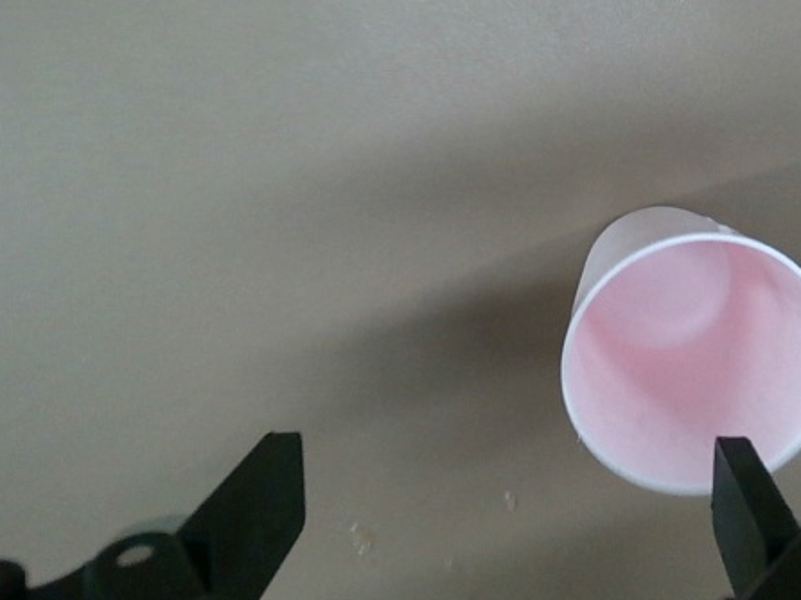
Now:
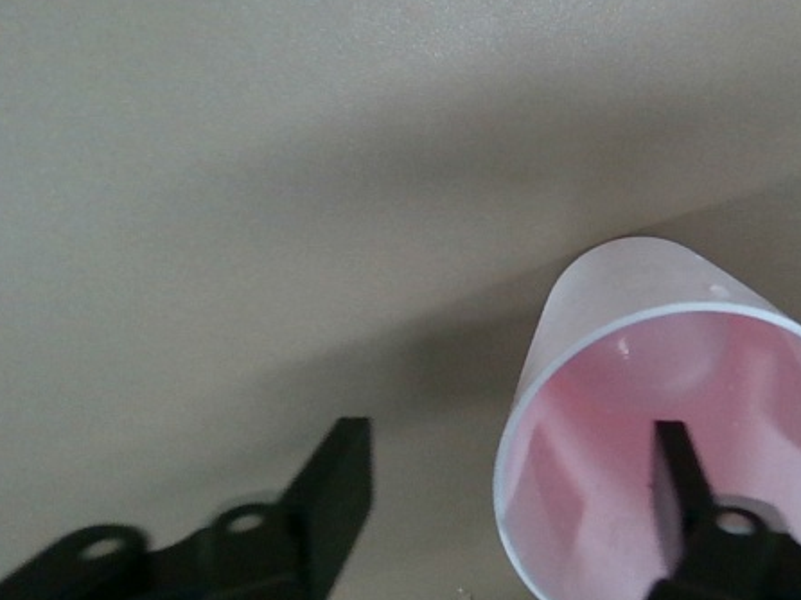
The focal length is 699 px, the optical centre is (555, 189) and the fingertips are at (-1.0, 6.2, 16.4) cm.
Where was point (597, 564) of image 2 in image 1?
[628, 438]
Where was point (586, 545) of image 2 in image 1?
[623, 426]
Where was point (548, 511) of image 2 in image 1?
[597, 401]
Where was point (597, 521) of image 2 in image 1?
[629, 413]
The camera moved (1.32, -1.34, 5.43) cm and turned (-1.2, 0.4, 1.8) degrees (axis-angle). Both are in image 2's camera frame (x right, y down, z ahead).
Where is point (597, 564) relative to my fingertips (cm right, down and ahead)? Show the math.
In image 1: (628, 438)
Lens distortion: small
With the camera's turn undone = (628, 438) rotated by (1.2, -0.4, -1.8) degrees = (630, 419)
Disparity in y = 419 - 564 = -145 px
Pixels from centre = 419 - 189 = 230 px
Depth = (focal length * move down - pixels from centre * move ahead) / disparity = (699 * (-1.34) - 230 * 5.43) / (-145) = (-936.66 - 1248.9) / (-145) = -2185.56 / (-145) = 15.1 cm
Right of the camera = (x - centre x) * depth / focal length = (597 - 555) * 15.1 / 699 = 0.9 cm
Down from the camera = (y - centre y) * depth / focal length = (564 - 189) * 15.1 / 699 = 8.1 cm
From the fingertips = (right, down, depth) - fingertips = (0.9, 8.1, 15.1) - (-1.0, 6.2, 16.4) = (1.9, 1.9, -1.3) cm
Between the fingers? no
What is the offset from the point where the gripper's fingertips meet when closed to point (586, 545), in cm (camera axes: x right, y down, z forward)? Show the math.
In image 1: (623, 426)
Lens distortion: small
With the camera's turn undone = (623, 426) rotated by (1.2, -0.4, -1.8) degrees = (625, 407)
Disparity in y = 407 - 545 = -138 px
Pixels from centre = 407 - 189 = 218 px
Depth = (focal length * move down - pixels from centre * move ahead) / disparity = (699 * (-1.34) - 218 * 5.43) / (-138) = (-936.66 - 1183.74) / (-138) = -2120.4 / (-138) = 15.4 cm
Right of the camera = (x - centre x) * depth / focal length = (586 - 555) * 15.4 / 699 = 0.7 cm
Down from the camera = (y - centre y) * depth / focal length = (545 - 189) * 15.4 / 699 = 7.8 cm
From the fingertips = (right, down, depth) - fingertips = (0.7, 7.8, 15.4) - (-1.0, 6.2, 16.4) = (1.7, 1.6, -1.0) cm
Between the fingers? maybe
